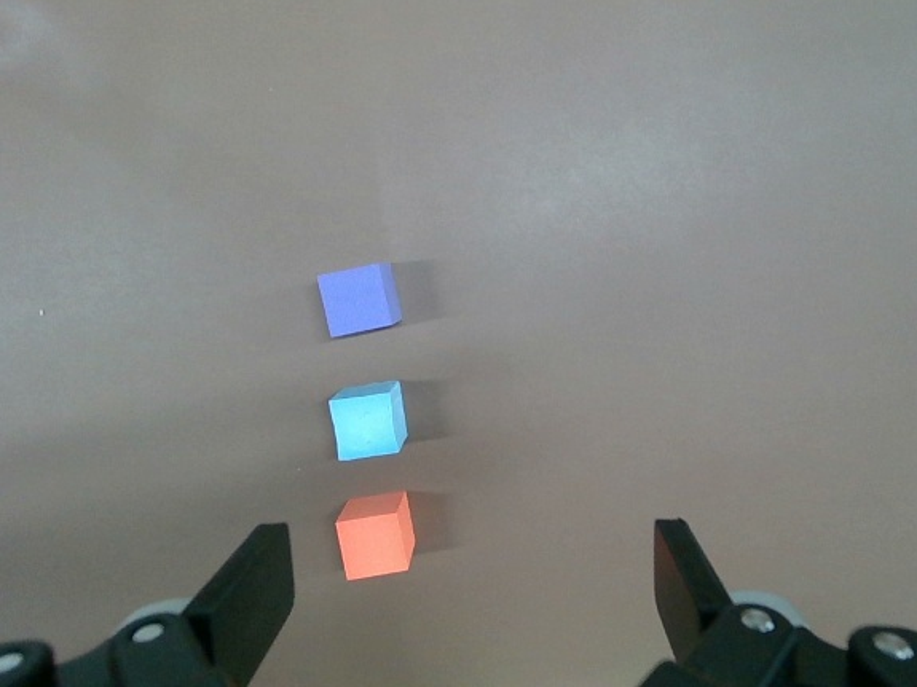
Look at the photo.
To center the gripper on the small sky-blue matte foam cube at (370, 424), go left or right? Left
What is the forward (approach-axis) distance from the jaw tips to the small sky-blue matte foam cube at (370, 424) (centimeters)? 40.8 centimeters
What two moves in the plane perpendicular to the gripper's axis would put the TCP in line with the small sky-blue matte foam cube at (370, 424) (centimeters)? Left: 12.0 centimeters, down: 9.9 centimeters
